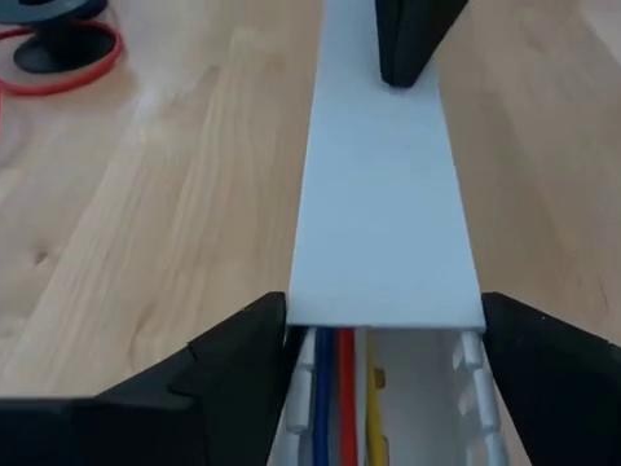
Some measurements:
point (533,34) distance to camera (m) = 0.285
depth of point (136,35) (m) = 0.322
lens-to-point (569,197) distance (m) = 0.187
real distance point (444,394) to point (569,197) (m) = 0.117
